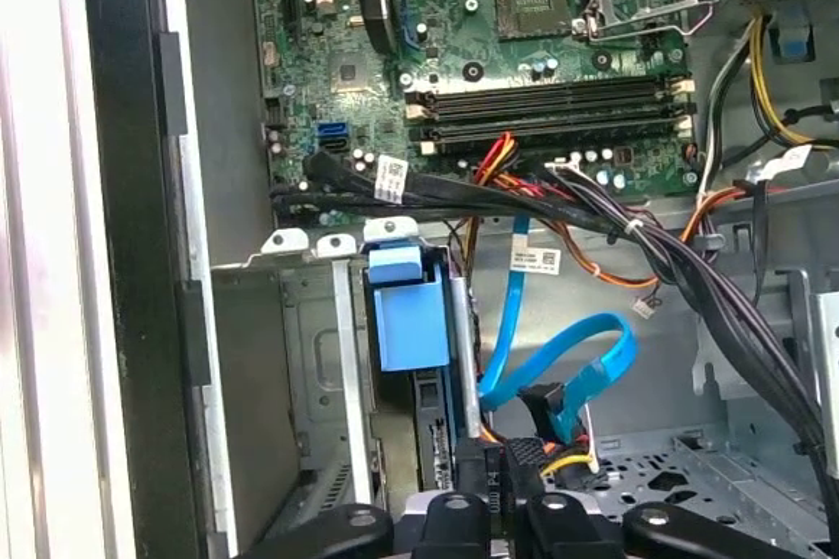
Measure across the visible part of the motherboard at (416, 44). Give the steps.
Real span ~ 24.5 cm
Edges: (259, 44), (685, 44)
Span in the image = 685 - 259 = 426 px
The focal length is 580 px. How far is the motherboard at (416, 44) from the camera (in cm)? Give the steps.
Distance = focal length * real span / span in the image = 580 * 24.5 / 426 = 33.4 cm
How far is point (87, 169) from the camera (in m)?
0.342
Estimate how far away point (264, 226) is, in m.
0.300
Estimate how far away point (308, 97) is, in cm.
32.6
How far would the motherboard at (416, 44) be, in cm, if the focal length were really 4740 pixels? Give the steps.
Distance = focal length * real span / span in the image = 4740 * 24.5 / 426 = 272.6 cm
